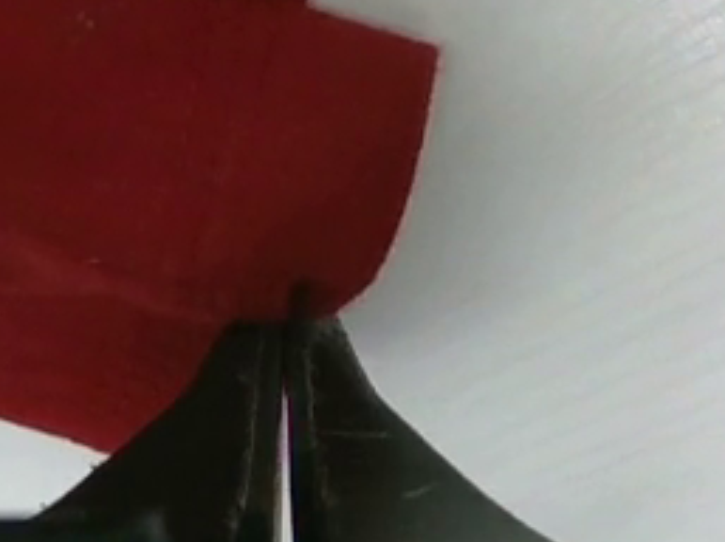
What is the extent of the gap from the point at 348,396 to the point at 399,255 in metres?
0.036

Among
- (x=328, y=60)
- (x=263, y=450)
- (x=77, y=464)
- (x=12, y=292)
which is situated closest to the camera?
(x=263, y=450)

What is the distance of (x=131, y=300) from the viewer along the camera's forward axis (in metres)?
0.141

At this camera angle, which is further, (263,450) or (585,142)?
(585,142)

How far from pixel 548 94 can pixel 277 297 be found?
0.042 meters

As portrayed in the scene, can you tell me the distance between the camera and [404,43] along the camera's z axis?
12.2 cm

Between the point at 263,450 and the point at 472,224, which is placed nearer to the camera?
the point at 263,450

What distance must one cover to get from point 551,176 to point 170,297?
4.9 centimetres

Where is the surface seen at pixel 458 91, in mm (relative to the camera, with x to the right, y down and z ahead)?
(11, -21, 127)

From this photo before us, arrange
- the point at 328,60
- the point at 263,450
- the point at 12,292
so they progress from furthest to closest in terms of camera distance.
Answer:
the point at 12,292 → the point at 328,60 → the point at 263,450

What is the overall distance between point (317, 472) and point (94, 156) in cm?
5.6

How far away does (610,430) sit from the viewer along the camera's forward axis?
6.16 inches

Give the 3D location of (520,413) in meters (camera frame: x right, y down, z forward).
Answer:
(0.022, 0.020, 0.157)

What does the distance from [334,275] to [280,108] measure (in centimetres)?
2.5

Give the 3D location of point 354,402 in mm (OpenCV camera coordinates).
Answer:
(-1, 13, 109)

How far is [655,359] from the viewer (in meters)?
0.148

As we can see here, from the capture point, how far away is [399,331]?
0.150 metres

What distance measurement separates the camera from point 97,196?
0.131m

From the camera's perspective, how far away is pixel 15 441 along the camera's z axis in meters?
0.172

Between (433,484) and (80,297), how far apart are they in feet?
0.237

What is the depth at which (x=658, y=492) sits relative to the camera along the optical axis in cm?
16.3

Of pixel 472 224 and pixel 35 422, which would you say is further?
pixel 35 422

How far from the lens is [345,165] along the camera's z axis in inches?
5.08
